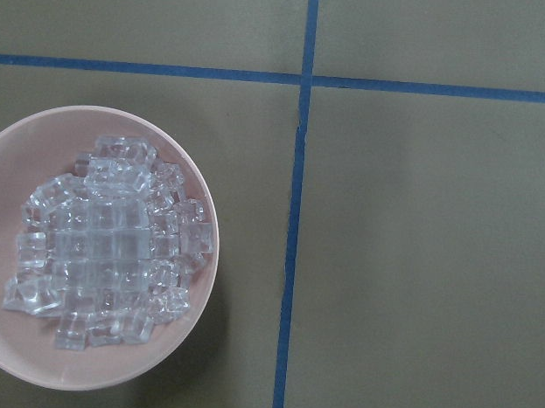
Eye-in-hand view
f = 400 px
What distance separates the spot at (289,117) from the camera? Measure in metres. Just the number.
0.386
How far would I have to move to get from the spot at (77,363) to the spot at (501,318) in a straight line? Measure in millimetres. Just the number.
364
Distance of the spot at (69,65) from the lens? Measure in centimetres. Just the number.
39.7
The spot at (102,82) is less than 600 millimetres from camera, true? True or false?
True.
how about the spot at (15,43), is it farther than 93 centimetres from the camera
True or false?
False.
